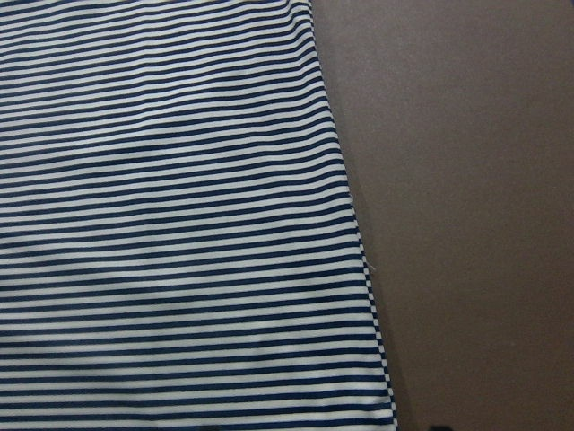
Prompt: Between the surface at 41,230 and the surface at 369,285, which is nearer the lens?
Response: Weighing the surface at 369,285 against the surface at 41,230 for camera distance, the nearer is the surface at 369,285.

Prompt: Depth to the surface at 145,333, please.
Response: The range from the camera to the surface at 145,333 is 22.3 cm.

Prompt: How much further from the camera does the surface at 52,172 appear to be than the surface at 471,347?
Response: Along the optical axis, the surface at 52,172 is offset behind the surface at 471,347 by 5.8 cm.

